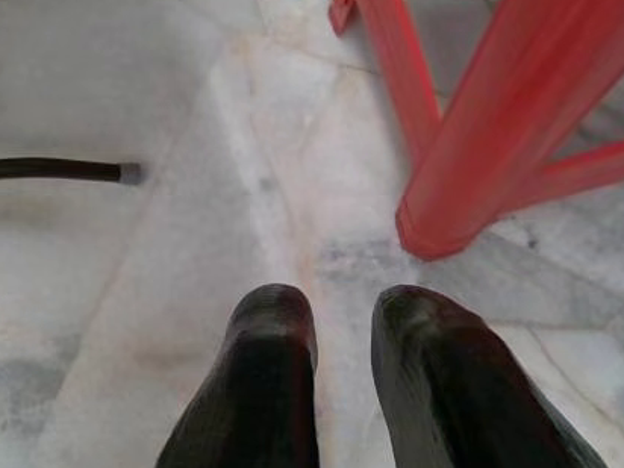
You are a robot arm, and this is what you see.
[request] Quick one: depth of the spot at [444, 131], in cm? Digits only.
[reply] 51.2
[request] What is the range offset of the spot at [34, 314] behind the spot at [562, 29], in cm? Digits only.
[reply] 32.0
[request] depth of the tiled floor at [68, 282]
Answer in cm. Digits only.
[reply] 68.5
